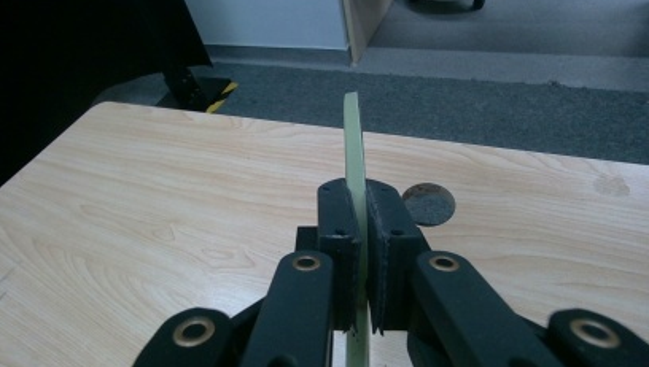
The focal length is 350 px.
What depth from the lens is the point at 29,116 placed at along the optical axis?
109.3 cm

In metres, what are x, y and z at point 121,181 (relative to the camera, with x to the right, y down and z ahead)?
(-0.253, -0.002, 0.428)

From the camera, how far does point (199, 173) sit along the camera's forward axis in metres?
0.41

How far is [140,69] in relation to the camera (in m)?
1.45

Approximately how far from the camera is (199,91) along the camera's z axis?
154.3cm

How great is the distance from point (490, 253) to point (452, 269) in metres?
0.24

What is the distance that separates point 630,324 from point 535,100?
1.14 metres

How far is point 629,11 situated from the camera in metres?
1.37

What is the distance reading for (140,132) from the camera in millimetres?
488

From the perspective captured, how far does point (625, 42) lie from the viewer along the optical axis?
4.148 ft

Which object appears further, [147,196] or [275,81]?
[275,81]

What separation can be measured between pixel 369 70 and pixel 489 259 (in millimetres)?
1322

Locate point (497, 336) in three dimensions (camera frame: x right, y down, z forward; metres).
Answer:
(0.026, 0.023, 0.051)

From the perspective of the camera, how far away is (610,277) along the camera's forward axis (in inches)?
9.92

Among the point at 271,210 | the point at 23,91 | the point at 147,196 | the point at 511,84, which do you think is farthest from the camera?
the point at 511,84

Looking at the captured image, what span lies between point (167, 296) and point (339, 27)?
137.8cm

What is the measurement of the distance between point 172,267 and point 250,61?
62.31 inches

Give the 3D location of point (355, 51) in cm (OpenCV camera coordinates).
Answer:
(13.6, -58.2, 152.5)

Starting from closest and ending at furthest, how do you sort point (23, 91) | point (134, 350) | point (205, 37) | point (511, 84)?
point (134, 350) → point (23, 91) → point (511, 84) → point (205, 37)

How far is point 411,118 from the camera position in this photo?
1238 mm

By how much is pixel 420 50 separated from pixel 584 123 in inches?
27.48

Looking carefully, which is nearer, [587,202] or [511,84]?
[587,202]

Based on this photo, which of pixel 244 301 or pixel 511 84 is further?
pixel 511 84
